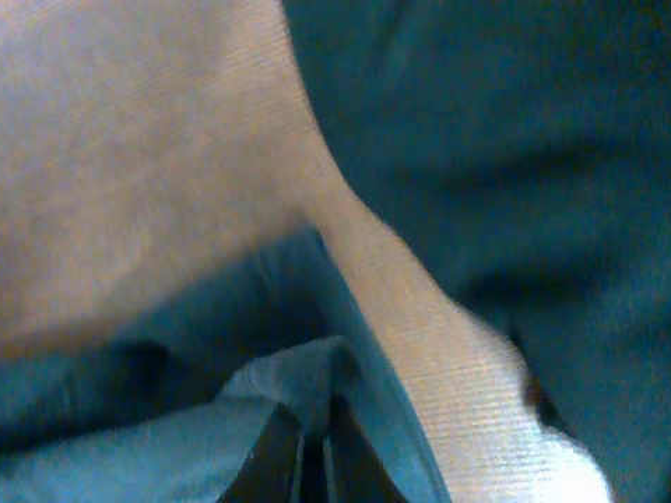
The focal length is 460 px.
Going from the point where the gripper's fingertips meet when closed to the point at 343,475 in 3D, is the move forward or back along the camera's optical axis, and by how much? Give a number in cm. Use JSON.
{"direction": "back", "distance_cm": 3.4}

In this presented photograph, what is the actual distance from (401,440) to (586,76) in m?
0.140

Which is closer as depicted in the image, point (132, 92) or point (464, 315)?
point (464, 315)

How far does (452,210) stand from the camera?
0.535 feet

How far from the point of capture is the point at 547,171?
150 millimetres

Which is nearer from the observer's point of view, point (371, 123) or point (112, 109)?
point (371, 123)

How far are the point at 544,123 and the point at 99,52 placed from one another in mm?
200

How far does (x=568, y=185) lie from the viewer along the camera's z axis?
0.481ft

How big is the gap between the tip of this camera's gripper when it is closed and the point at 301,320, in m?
0.091

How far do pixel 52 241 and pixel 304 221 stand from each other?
134 mm

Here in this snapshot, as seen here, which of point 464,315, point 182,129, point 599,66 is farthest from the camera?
point 182,129

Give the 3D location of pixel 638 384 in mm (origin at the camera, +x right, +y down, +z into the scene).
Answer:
(85, 38, 132)

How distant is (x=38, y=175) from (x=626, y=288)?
0.840 feet

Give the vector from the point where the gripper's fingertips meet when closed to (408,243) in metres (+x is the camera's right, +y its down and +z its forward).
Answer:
(0.033, -0.038, 0.079)

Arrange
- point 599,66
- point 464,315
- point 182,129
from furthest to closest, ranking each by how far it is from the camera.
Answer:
point 182,129 > point 464,315 > point 599,66

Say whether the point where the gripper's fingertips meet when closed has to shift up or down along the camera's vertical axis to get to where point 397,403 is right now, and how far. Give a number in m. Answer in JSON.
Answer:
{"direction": "down", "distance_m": 0.023}

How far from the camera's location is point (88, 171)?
214mm

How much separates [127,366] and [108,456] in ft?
0.129

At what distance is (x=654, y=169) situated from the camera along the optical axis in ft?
0.460

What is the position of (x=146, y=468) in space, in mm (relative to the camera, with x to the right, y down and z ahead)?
(-81, 93, 190)

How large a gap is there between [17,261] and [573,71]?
0.858 feet

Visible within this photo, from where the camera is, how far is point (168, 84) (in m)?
0.203

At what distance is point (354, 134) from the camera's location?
0.574 feet

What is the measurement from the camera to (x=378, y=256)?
7.04 inches

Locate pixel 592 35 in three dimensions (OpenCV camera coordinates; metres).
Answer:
(0.080, -0.068, 0.145)

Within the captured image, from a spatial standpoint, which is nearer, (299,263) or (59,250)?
(299,263)

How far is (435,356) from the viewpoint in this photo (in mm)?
174
